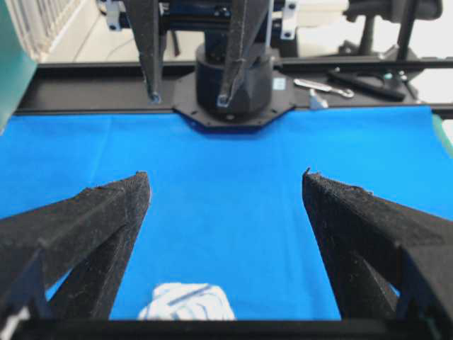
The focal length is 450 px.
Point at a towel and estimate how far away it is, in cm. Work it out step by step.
Pixel: (187, 310)
Endpoints: (149, 301), (229, 301)
Apparent size = 229 − 149 = 80 px
Real size ≈ 7.5 cm
Depth = focal length × real size / apparent size = 450 × 7.5 / 80 = 42.2 cm
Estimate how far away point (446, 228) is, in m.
0.102
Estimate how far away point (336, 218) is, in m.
0.129
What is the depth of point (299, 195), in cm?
58.3
